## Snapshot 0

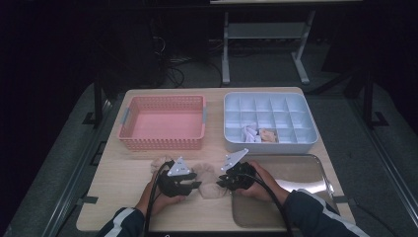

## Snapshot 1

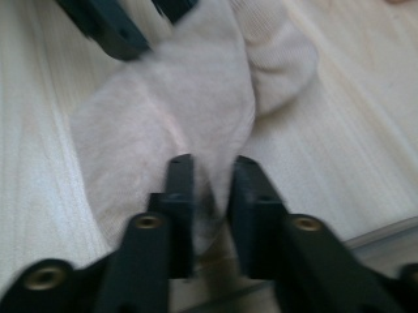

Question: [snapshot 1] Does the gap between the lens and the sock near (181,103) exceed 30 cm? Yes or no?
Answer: no

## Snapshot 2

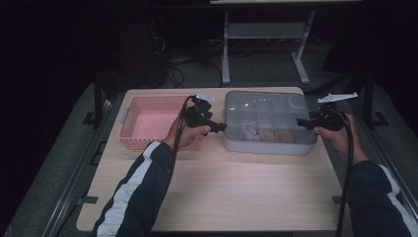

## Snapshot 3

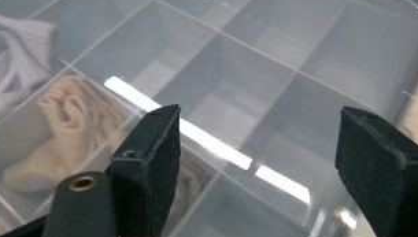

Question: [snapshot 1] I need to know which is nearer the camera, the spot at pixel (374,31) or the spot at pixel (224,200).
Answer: spot at pixel (224,200)

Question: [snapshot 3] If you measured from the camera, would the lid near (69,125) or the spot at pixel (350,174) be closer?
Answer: spot at pixel (350,174)

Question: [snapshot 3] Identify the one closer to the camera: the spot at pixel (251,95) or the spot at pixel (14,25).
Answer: spot at pixel (14,25)

